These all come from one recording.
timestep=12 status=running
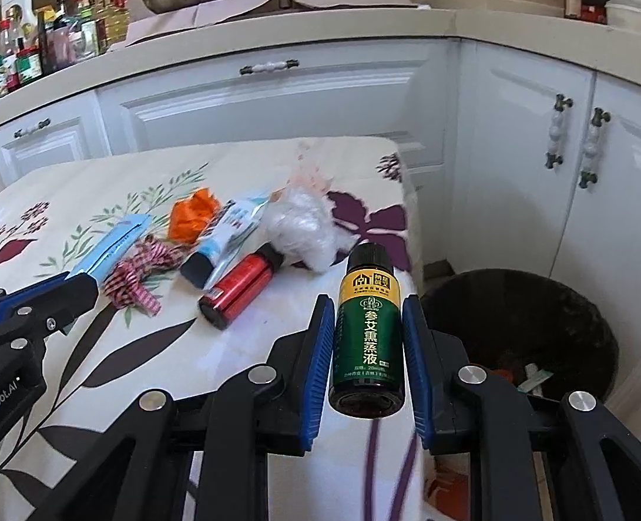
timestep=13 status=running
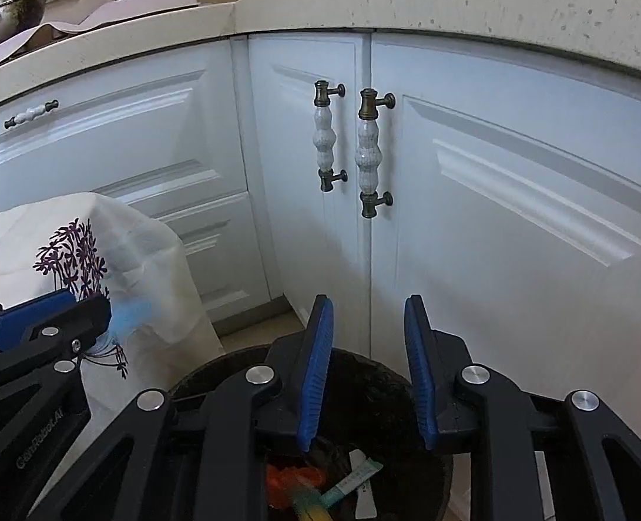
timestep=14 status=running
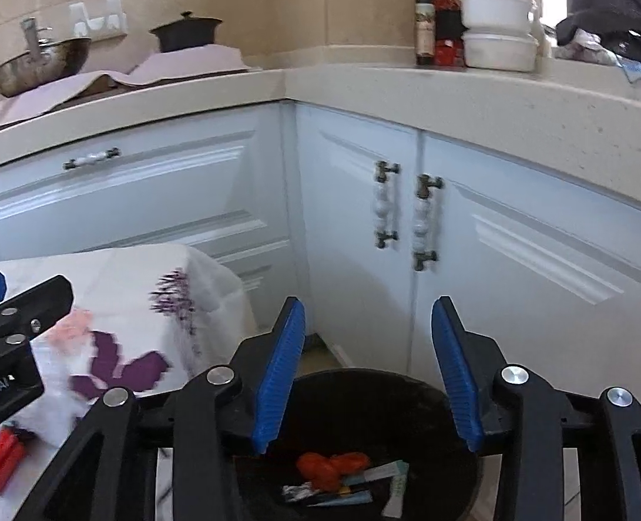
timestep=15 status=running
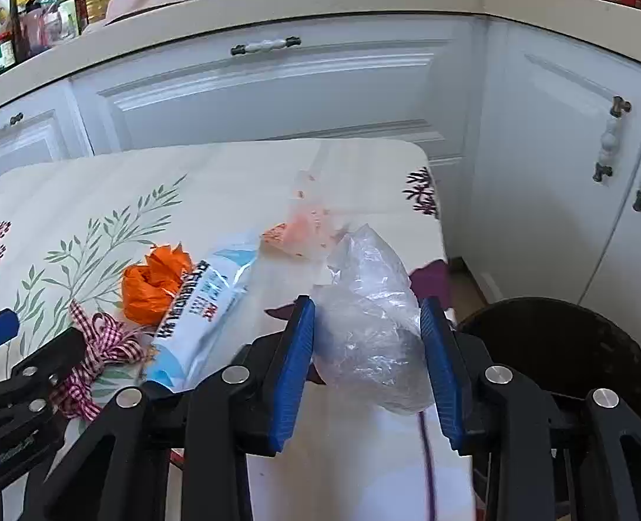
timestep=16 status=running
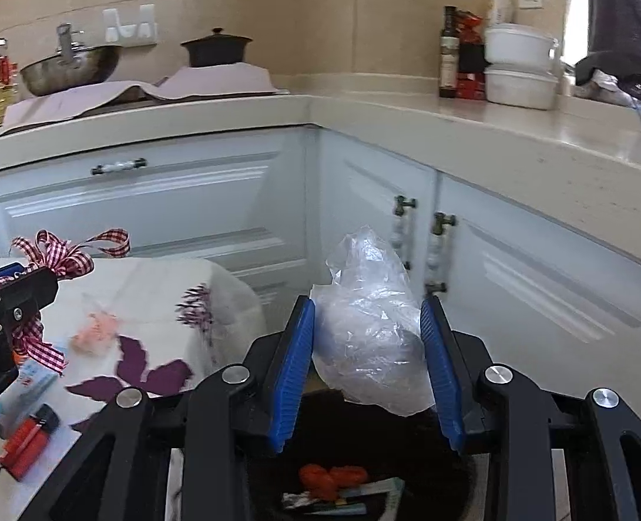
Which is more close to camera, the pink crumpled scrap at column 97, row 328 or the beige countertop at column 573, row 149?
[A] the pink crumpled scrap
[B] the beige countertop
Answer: B
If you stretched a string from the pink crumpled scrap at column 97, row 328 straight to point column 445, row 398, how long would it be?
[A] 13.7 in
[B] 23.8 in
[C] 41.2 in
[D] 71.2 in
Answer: A
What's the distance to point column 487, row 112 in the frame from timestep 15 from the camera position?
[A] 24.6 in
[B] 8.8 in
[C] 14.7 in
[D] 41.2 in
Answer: A
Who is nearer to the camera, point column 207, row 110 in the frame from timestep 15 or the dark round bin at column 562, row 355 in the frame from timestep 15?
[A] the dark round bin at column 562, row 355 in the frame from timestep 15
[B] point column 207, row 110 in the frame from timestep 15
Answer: A
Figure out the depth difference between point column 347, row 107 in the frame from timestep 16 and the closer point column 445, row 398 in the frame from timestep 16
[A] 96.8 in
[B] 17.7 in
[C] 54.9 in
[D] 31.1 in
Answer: B
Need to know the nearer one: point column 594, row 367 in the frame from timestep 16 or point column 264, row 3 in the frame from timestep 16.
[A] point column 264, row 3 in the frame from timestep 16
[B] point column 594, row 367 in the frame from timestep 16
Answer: B
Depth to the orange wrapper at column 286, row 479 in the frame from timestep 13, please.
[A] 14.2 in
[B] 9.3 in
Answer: A
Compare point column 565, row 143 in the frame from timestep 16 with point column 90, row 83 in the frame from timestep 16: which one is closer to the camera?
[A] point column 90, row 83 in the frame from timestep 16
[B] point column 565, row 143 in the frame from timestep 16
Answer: B
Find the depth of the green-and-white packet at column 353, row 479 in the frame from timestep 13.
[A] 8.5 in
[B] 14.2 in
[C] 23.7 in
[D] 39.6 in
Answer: B
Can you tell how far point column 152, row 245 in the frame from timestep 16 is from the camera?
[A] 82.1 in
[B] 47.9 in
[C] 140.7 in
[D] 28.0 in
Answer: D
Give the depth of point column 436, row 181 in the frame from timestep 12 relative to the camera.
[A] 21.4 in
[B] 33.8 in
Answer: B
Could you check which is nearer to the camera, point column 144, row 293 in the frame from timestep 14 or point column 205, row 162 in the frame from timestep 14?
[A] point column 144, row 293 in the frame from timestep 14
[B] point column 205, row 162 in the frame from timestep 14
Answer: A
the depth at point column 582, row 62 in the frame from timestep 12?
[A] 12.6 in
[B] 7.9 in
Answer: A
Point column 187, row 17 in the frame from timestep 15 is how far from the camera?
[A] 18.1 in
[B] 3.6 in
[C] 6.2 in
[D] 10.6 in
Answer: A
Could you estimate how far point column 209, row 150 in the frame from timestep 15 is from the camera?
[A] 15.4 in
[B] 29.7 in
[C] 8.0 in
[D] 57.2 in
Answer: A
